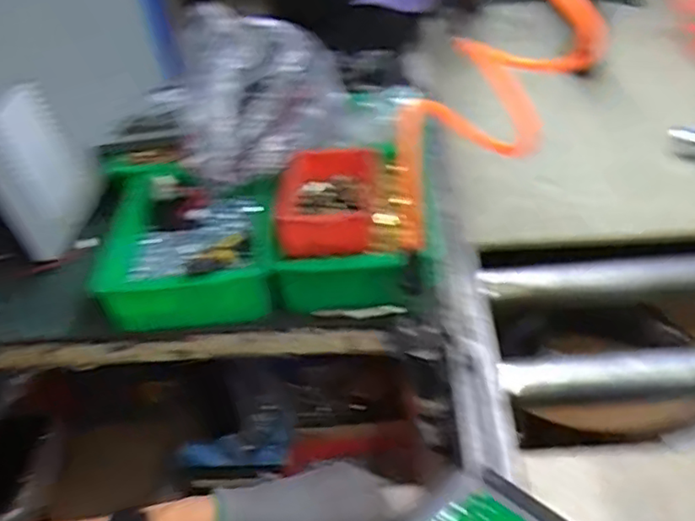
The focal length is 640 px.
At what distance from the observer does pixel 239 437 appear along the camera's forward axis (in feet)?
3.448

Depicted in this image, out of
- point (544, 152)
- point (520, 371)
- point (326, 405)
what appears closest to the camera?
point (520, 371)

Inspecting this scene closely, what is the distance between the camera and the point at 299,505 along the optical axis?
449 mm

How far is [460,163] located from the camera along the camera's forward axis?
926 mm

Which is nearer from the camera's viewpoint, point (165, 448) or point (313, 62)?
point (313, 62)

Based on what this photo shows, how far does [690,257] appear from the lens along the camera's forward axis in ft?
2.555

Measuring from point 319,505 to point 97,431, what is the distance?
2.381 ft

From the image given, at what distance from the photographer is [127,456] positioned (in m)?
1.065

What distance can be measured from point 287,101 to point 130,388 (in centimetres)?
58.6

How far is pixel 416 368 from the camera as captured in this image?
100.3cm

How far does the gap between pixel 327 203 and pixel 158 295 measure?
20.0 centimetres

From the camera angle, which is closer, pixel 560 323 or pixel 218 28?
pixel 218 28

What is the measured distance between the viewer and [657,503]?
1.650 ft

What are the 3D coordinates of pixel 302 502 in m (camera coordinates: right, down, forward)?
(-0.032, 0.169, 0.451)

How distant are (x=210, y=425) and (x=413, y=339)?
1.999 ft

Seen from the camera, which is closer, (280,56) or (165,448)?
(280,56)

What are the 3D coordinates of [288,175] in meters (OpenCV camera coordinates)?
(-0.068, -0.098, 0.740)

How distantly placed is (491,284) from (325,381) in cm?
40.5

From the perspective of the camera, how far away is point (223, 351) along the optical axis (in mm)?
692

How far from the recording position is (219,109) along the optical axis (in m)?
0.774

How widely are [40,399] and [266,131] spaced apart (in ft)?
2.083

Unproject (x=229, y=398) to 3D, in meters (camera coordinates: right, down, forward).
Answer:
(-0.199, 0.234, 1.092)

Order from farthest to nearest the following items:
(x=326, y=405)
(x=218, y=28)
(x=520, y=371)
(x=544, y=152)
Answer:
1. (x=326, y=405)
2. (x=544, y=152)
3. (x=218, y=28)
4. (x=520, y=371)
